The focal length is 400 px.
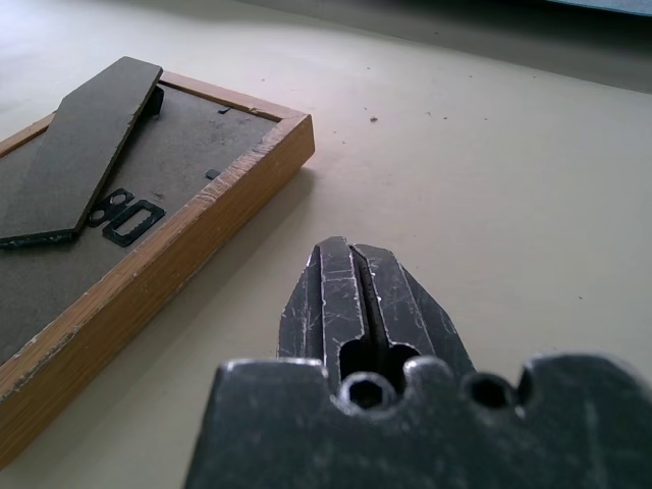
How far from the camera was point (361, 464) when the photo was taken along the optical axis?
47 millimetres

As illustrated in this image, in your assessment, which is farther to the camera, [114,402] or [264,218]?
[264,218]

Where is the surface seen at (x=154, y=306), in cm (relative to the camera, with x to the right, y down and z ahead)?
(-5.8, 2.2, 14.0)

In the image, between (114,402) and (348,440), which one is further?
(114,402)

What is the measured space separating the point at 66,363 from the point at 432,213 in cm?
14.2

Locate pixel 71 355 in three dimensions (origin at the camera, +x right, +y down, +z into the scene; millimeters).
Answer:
(-74, 33, 118)

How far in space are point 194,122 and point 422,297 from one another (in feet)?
0.51

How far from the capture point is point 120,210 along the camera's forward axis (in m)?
0.15

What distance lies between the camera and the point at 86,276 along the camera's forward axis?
13.3 centimetres

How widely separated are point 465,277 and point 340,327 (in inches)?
3.58

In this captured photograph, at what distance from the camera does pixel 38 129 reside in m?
0.20

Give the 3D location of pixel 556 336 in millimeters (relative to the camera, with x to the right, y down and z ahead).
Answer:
(75, 29, 126)

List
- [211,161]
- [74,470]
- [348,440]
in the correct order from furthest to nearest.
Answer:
[211,161] → [74,470] → [348,440]

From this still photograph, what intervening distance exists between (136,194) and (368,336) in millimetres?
127

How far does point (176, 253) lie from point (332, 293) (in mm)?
85

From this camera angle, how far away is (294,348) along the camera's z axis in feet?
0.22

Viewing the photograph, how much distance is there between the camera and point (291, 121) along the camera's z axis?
0.18m

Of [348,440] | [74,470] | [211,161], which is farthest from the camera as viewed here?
[211,161]

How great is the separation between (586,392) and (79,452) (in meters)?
0.13

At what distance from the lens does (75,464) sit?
0.11m

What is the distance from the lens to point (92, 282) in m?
0.13

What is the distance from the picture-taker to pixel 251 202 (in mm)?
166
